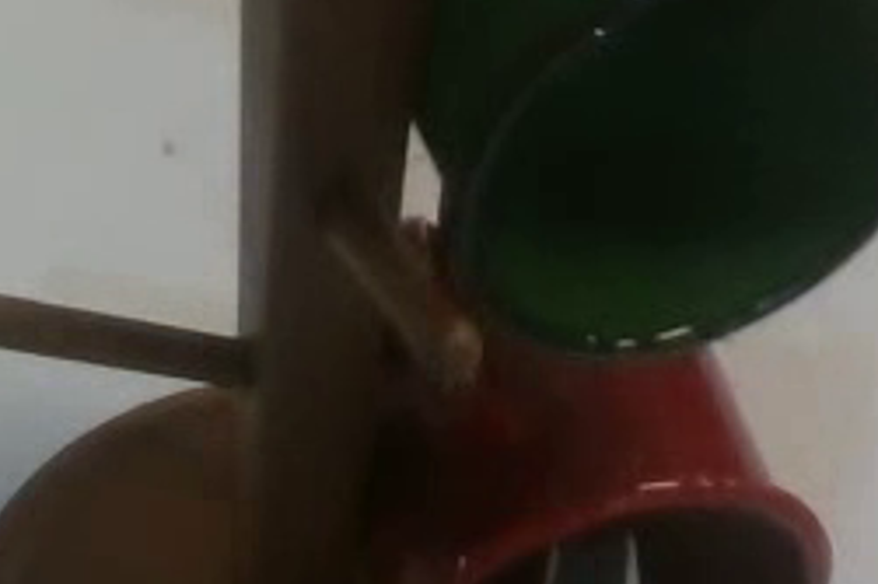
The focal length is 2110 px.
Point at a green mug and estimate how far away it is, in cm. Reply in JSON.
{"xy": [687, 82], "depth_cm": 38.4}
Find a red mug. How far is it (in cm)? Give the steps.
Location: (561, 449)
Endpoints: (372, 526), (826, 549)
Apparent span = √((826 - 372)² + (549 - 526)²) = 455 px
Real span ≈ 9.4 cm
Depth = focal length · real span / apparent span = 2110 · 9.4 / 455 = 43.6 cm
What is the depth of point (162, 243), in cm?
59.0
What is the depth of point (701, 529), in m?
0.464
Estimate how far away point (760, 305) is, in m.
0.371
